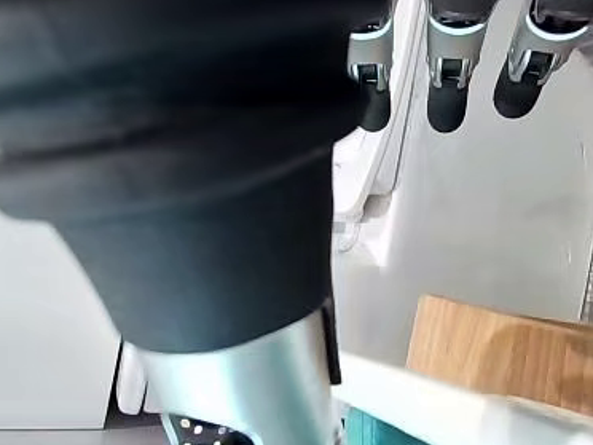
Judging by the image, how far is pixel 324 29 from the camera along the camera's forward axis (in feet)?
0.173

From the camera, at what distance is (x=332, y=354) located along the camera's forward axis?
73 mm

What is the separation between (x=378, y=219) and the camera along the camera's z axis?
463mm

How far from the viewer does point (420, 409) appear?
0.140 metres

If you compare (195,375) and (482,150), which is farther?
(482,150)

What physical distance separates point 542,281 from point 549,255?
0.114 feet

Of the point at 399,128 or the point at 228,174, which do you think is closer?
the point at 228,174

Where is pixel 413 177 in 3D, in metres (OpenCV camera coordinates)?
(0.119, -0.045, 0.475)

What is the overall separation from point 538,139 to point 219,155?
62.0 centimetres

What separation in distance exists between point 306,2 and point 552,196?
630mm

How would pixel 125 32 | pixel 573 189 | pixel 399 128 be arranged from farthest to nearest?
pixel 573 189 → pixel 399 128 → pixel 125 32

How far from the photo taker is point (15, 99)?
0.052m

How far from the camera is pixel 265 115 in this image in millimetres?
50

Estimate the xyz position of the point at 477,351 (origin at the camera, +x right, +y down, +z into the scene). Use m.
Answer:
(0.103, 0.074, 0.261)

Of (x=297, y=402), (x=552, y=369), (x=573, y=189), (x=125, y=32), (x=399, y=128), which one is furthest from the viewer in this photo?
(x=573, y=189)

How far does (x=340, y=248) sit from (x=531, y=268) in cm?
27.1

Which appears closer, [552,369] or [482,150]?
[552,369]

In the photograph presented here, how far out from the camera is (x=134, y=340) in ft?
0.214

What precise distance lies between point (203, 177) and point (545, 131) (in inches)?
25.07

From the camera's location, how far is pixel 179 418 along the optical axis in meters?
0.069

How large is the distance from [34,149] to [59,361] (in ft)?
1.258

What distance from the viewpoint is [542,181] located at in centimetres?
57.7

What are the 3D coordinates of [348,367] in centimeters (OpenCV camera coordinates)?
(2.0, 5.6, 18.4)
